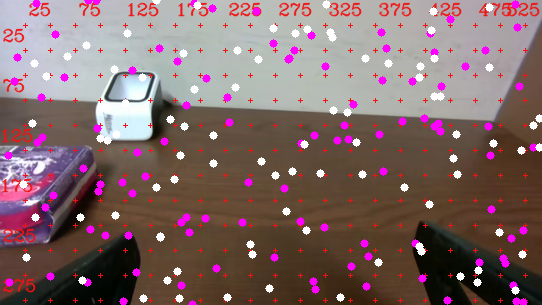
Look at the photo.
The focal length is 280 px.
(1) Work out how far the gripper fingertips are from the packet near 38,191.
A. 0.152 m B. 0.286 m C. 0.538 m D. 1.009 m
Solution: B
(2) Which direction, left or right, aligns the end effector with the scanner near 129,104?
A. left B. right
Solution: A
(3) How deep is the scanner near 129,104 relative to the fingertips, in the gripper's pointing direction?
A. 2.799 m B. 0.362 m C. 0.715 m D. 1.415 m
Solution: B
